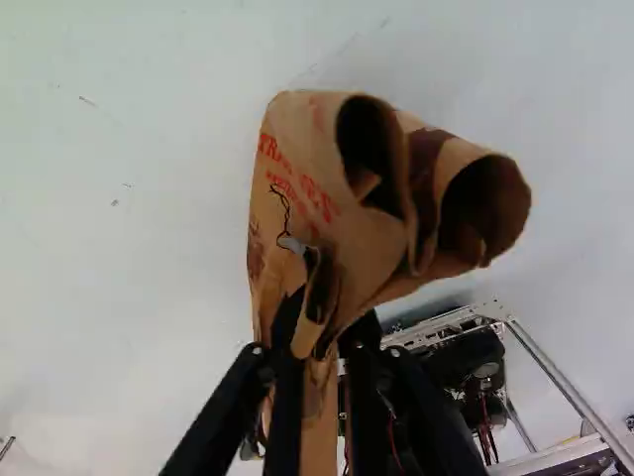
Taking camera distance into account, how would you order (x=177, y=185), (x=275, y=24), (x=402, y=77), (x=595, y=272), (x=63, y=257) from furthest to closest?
1. (x=595, y=272)
2. (x=63, y=257)
3. (x=177, y=185)
4. (x=402, y=77)
5. (x=275, y=24)

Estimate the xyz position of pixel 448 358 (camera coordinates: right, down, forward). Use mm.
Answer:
(255, 232, 488)

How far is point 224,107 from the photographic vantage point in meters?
0.315

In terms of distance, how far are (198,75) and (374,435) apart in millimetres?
394

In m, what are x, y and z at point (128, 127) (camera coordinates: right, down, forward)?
(-0.267, -0.162, 0.316)

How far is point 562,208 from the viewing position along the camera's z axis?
1.464 feet

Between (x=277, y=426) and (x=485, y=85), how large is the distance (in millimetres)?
449

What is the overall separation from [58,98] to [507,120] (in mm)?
622

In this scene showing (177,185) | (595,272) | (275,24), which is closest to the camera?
(275,24)

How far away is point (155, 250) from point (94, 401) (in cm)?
64.6

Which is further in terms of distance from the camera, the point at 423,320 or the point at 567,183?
the point at 423,320

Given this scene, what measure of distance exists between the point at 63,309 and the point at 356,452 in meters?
0.686

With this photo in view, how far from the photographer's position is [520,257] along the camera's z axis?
503mm

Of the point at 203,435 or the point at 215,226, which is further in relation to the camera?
the point at 215,226

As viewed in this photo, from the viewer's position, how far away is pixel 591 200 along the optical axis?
442 millimetres

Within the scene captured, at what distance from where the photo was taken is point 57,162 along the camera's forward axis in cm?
32.8

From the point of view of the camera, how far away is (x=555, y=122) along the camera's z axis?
35.9 centimetres

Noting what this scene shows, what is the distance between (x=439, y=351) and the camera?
0.499 m

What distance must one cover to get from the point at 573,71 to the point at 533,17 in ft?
0.347

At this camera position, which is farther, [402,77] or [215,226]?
[215,226]

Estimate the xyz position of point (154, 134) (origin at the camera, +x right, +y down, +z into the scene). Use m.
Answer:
(-0.236, -0.155, 0.323)

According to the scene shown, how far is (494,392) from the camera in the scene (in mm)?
523

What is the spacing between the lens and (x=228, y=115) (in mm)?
320
